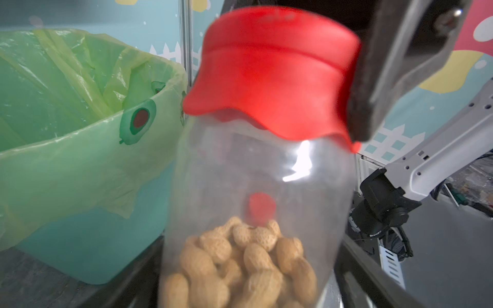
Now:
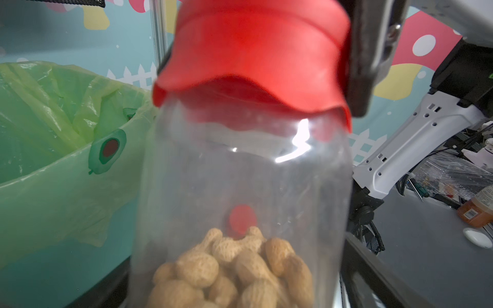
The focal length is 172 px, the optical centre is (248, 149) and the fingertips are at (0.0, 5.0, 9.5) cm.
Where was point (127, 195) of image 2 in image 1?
[154, 170]
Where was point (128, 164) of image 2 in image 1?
[156, 139]
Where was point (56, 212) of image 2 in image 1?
[88, 179]
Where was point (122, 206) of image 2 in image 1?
[150, 180]
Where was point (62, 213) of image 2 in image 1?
[93, 180]
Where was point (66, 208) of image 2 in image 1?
[97, 176]
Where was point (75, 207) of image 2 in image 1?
[106, 176]
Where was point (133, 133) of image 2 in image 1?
[162, 106]
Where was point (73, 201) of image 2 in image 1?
[104, 170]
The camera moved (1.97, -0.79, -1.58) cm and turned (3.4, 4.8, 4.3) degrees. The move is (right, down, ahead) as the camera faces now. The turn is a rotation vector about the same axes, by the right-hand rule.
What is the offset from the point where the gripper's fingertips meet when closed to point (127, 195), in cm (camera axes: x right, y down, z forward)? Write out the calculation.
Same point in image 1: (154, 170)
Lens distortion: small
With the camera's turn undone = (154, 170) rotated by (-3.4, -4.8, -4.3) degrees = (136, 190)
Parallax in x = 136 - 127 = 9 px, too small to triangulate
Depth: about 18.9 cm
Right of the camera: about -13.4 cm
Down from the camera: about 4.7 cm
Offset = (right, down, depth) - fingertips = (-13.4, 4.7, 18.9) - (0.0, 5.0, 9.5) = (-13.4, -0.3, 9.4) cm
Would the fingertips close on that exact spot? no
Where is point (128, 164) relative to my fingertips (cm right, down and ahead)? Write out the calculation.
Same point in image 1: (156, 139)
Lens distortion: small
With the camera's turn undone = (156, 139) rotated by (-3.4, -4.8, -4.3) degrees = (136, 157)
Parallax in x = 136 - 128 = 8 px, too small to triangulate
Depth: about 17.4 cm
Right of the camera: about -12.3 cm
Down from the camera: about 1.5 cm
Offset = (right, down, depth) - fingertips = (-12.3, 1.5, 17.4) - (0.0, 5.0, 9.5) = (-12.3, -3.5, 7.9) cm
Would the fingertips close on that exact spot? no
